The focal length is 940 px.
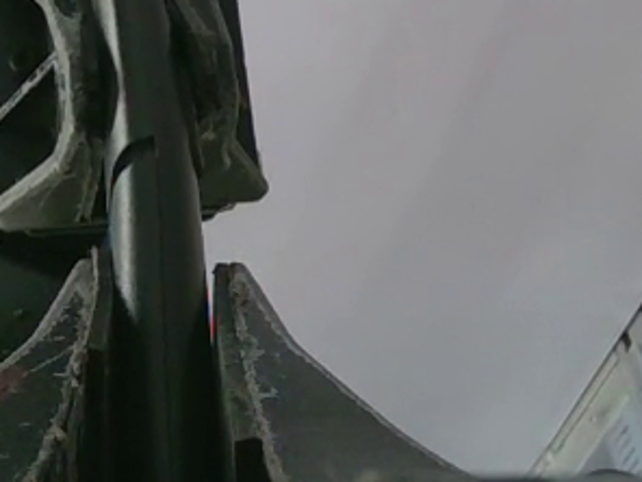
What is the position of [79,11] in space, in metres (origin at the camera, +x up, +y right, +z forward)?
(0.043, -0.045, 0.168)

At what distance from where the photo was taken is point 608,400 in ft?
2.535

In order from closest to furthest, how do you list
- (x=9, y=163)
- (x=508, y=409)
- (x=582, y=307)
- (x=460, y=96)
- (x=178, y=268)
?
(x=178, y=268) → (x=9, y=163) → (x=460, y=96) → (x=582, y=307) → (x=508, y=409)

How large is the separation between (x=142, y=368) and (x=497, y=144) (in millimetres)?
613

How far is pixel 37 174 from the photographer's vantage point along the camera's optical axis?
183 mm

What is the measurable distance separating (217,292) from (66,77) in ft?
0.183

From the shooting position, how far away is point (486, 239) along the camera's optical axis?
0.744 meters

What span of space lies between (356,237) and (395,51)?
15.6cm

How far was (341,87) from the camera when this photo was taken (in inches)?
26.90

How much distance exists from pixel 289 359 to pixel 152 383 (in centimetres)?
1.8

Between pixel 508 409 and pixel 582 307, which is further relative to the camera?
pixel 508 409

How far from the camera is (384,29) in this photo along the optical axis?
659 mm

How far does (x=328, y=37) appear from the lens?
2.178 feet

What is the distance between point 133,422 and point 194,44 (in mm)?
68

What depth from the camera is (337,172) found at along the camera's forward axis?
0.718 meters

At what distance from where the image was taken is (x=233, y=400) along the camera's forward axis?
0.308 ft

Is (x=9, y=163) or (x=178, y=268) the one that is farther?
(x=9, y=163)

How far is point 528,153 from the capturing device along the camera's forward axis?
705 mm

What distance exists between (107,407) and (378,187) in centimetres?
64.2

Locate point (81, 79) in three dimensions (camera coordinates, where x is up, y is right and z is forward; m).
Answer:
(0.027, -0.040, 0.151)

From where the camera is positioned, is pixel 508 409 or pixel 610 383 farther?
pixel 508 409

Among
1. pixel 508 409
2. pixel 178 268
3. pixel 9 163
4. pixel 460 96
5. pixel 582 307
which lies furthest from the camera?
pixel 508 409

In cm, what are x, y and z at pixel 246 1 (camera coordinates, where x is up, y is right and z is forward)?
(17.0, -5.4, 65.2)
